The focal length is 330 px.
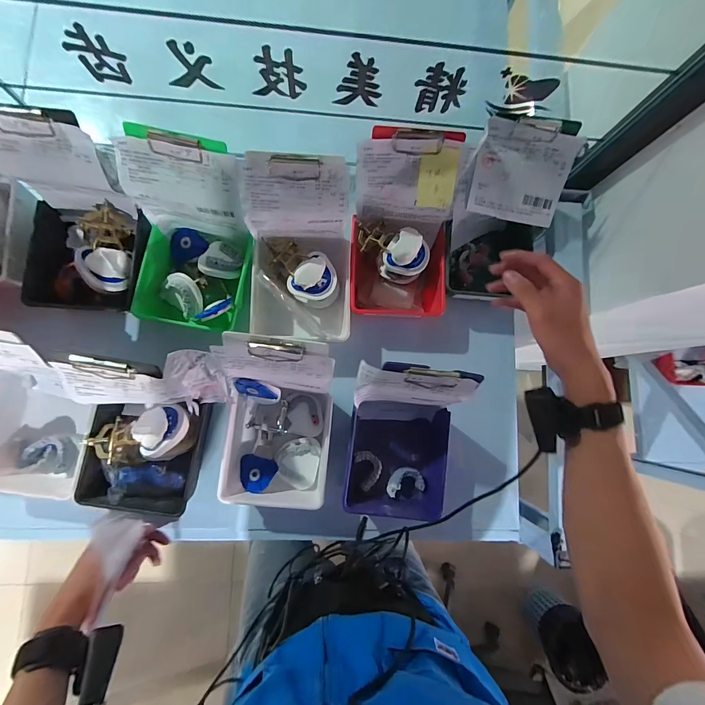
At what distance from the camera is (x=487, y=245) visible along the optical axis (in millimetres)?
585

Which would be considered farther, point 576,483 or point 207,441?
point 207,441

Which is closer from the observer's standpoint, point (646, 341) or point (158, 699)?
point (646, 341)

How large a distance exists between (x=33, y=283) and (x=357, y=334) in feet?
1.611

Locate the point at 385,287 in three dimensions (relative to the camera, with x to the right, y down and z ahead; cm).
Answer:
(5.7, -11.4, 57.4)

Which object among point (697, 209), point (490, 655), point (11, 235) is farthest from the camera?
point (490, 655)

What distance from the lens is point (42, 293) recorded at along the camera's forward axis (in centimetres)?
49.3

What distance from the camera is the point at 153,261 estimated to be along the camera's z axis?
51.3 cm

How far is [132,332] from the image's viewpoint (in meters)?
0.547

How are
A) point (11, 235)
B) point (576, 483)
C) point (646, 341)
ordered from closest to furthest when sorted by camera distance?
point (576, 483), point (11, 235), point (646, 341)

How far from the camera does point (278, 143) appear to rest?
705 mm

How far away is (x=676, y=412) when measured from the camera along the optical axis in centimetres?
91.8

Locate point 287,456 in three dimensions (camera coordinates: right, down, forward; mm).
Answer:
(-104, 167, 523)

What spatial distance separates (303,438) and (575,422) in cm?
37.5

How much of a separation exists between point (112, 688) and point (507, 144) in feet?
6.543

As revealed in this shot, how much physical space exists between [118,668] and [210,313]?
158.0 centimetres

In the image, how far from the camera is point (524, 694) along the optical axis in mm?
859

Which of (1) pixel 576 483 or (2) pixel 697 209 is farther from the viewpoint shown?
(2) pixel 697 209

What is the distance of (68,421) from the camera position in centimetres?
51.9

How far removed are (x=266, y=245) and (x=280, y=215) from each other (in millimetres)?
83

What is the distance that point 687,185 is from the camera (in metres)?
0.409

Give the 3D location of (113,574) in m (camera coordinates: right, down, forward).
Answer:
(-0.301, 0.280, 0.410)

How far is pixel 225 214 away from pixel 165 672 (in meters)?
1.765
